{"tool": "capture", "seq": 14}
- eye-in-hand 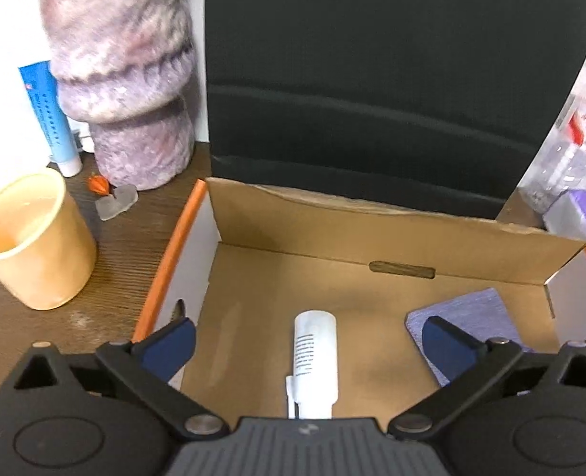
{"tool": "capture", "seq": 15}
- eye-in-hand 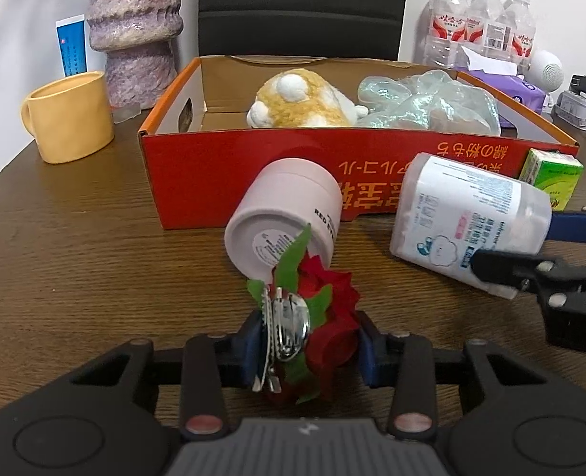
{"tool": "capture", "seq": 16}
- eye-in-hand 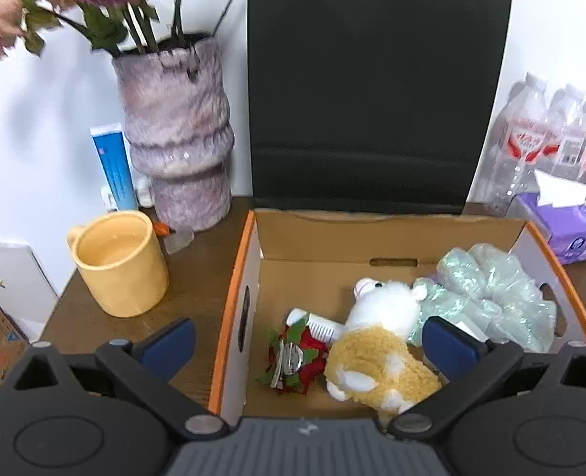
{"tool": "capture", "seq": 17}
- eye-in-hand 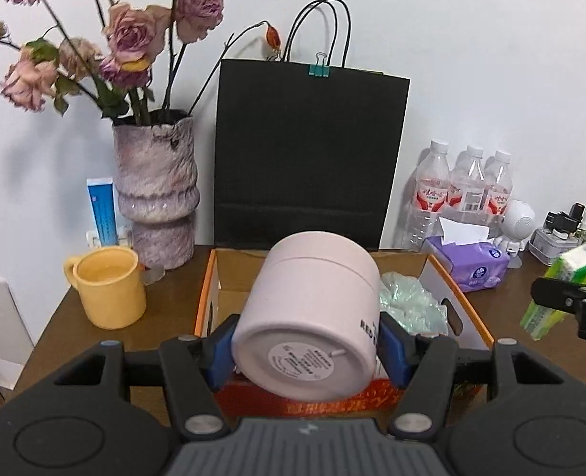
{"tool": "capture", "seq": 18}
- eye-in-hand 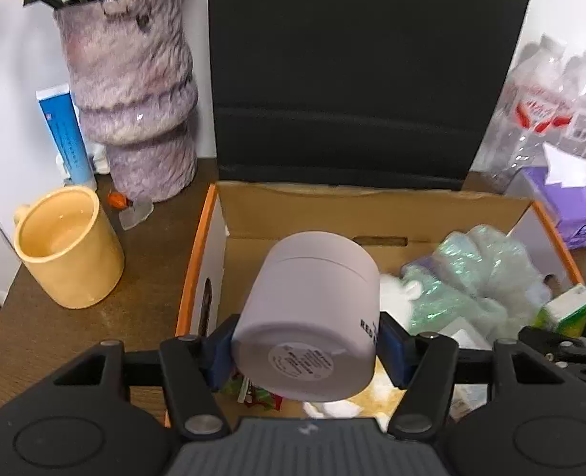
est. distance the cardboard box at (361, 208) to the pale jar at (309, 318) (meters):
0.229
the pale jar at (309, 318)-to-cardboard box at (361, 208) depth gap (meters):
0.215
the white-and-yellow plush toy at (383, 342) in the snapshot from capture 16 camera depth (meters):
0.252
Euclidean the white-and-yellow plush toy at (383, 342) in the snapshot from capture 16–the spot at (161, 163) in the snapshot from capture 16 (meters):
0.299
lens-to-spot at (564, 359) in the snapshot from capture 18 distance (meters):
0.137
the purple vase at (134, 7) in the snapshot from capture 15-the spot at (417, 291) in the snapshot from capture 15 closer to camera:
spot at (417, 291) in the snapshot from capture 15
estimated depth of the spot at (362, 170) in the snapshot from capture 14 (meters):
0.269
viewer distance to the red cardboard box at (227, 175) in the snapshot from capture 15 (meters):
0.209
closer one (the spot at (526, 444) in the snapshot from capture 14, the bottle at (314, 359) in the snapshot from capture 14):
spot at (526, 444) in the snapshot from capture 14
